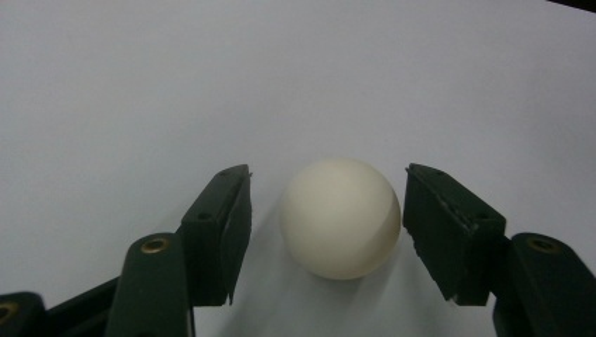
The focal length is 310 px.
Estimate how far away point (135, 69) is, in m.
0.176
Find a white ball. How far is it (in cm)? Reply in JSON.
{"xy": [340, 216], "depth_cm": 8.7}
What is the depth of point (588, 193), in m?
0.140
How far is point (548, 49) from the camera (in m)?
0.211
